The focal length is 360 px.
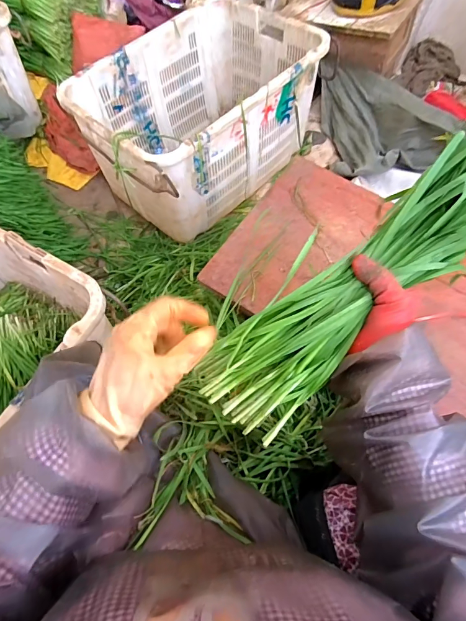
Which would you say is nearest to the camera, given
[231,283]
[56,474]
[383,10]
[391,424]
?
[56,474]

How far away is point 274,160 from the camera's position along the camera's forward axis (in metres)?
1.24

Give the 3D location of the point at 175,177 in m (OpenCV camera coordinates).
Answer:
(-0.144, -0.327, 0.910)

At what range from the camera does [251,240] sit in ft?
2.29

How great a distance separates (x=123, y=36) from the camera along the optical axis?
1.39 meters

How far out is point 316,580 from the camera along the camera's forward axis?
28.9cm

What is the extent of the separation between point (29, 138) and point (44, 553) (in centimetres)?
151.5

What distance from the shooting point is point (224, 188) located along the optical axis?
1.11 meters

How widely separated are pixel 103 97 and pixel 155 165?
0.46m

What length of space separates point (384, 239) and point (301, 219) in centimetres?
37.8

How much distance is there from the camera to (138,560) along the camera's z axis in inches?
11.94

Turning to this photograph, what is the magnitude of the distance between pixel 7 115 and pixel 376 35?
1246 millimetres

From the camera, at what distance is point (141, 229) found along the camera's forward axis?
4.054 ft

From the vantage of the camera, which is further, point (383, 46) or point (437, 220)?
point (383, 46)

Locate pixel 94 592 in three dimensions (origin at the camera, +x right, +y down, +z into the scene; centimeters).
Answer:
(-10.5, 21.4, 25.8)

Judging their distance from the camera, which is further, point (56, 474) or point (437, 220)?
point (437, 220)

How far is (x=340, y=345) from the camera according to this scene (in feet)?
1.21

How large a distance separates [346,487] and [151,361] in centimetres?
32.2

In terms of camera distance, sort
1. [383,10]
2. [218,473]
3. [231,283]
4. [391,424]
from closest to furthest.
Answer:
[391,424], [218,473], [231,283], [383,10]

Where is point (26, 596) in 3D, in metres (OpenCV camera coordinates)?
(-0.148, 0.206, 0.243)

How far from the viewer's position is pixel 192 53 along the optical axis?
1.28 metres

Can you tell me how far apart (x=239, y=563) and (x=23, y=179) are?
3.594ft

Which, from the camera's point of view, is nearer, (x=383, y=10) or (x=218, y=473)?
(x=218, y=473)
